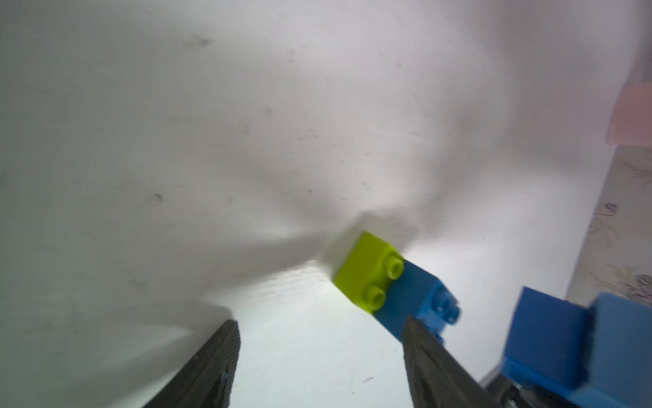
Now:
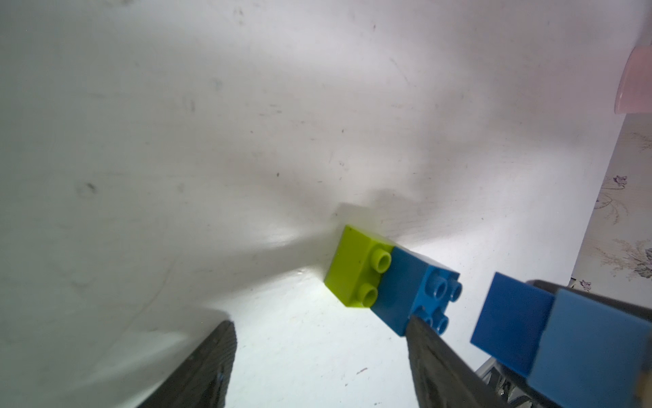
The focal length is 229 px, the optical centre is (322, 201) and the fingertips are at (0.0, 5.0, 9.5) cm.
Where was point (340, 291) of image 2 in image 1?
[349, 291]
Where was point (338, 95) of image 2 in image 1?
[366, 122]
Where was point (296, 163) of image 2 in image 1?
[325, 181]
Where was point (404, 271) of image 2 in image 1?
[413, 282]
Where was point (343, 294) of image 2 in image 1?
[352, 294]
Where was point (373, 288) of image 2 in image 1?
[382, 292]
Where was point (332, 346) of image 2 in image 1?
[343, 354]
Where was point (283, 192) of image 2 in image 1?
[312, 206]
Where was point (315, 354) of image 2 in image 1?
[327, 360]
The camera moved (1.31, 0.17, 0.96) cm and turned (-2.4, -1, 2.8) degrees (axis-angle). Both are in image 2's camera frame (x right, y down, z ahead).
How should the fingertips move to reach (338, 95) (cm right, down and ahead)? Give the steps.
Match in image 1: (366, 122)
Lens distortion: small
Without the rotation = (366, 122) rotated by (2.4, 1, -2.8) degrees = (367, 109)
Disparity in x = 367 − 338 = 29 px
Pixels from centre = 367 − 322 = 45 px
Depth = (focal length × move right − pixels from centre × move ahead) ÷ disparity = (229 × 1.31 − 45 × 0.96) ÷ 29 = (299.99 − 43.2) ÷ 29 = 256.79 ÷ 29 = 8.9 cm
Right of the camera ≈ 0.6 cm
Down from the camera ≈ -3.9 cm
From the fingertips = (right, down, depth) − fingertips = (0.6, -3.9, 8.9) − (0.0, 5.0, 9.5) = (0.6, -8.9, -0.6) cm
Between the fingers? no
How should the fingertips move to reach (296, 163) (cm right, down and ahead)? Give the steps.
Match in image 1: (325, 181)
Lens distortion: small
Without the rotation = (325, 181) rotated by (2.4, 1, -2.8) degrees = (328, 171)
Disparity in x = 328 − 296 = 32 px
Pixels from centre = 328 − 322 = 6 px
Depth = (focal length × move right − pixels from centre × move ahead) ÷ disparity = (229 × 1.31 − 6 × 0.96) ÷ 32 = (299.99 − 5.76) ÷ 32 = 294.23 ÷ 32 = 9.2 cm
Right of the camera = (x − centre x) × depth ÷ focal length = (296 − 322) × 9.2 ÷ 229 = -1.0 cm
Down from the camera = (y − centre y) × depth ÷ focal length = (163 − 201) × 9.2 ÷ 229 = -1.5 cm
From the fingertips = (right, down, depth) − fingertips = (-1.0, -1.5, 9.2) − (0.0, 5.0, 9.5) = (-1.0, -6.5, -0.3) cm
Between the fingers? no
